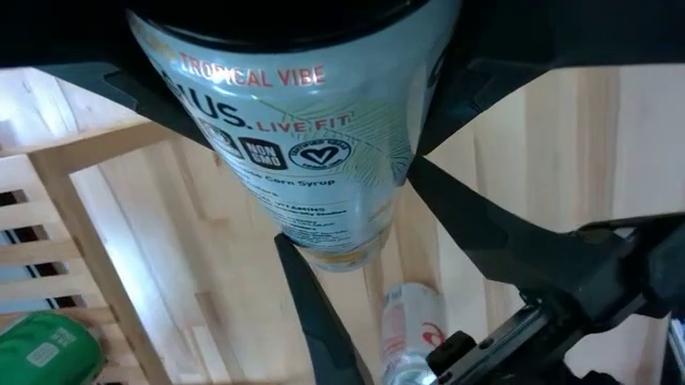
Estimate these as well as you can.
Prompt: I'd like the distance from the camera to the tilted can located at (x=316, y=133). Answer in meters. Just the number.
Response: 0.063

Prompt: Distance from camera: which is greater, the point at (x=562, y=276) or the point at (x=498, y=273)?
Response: point at (x=498, y=273)

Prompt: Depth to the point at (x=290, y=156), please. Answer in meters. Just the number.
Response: 0.070

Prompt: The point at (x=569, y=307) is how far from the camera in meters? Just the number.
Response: 0.121

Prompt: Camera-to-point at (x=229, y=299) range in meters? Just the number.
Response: 0.441

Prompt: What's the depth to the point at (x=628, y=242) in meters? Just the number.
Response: 0.112

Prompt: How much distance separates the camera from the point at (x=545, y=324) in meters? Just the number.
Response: 0.128

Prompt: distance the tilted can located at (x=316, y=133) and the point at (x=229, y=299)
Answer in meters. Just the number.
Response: 0.428

